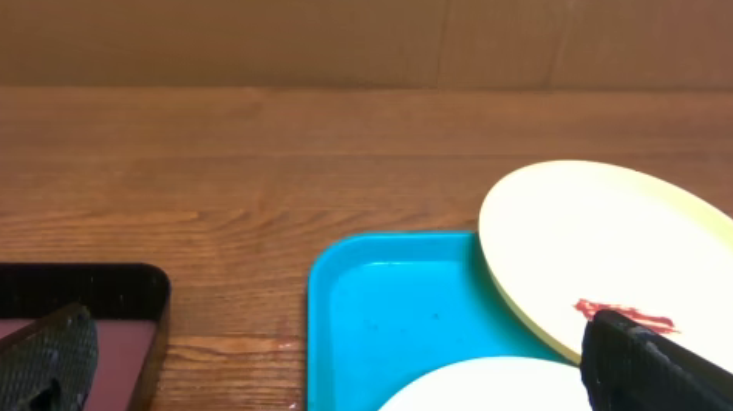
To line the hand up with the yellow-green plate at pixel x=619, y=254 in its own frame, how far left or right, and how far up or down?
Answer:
right by 8 inches and down by 6 inches
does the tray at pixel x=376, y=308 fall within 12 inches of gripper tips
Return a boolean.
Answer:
true
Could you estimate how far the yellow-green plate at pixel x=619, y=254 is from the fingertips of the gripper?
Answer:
13 inches
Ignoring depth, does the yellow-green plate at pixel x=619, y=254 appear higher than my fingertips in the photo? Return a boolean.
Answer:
true
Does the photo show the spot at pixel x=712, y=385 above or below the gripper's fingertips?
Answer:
below
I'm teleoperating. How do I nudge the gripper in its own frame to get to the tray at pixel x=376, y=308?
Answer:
right by 1 inch, down by 6 inches and forward by 7 inches
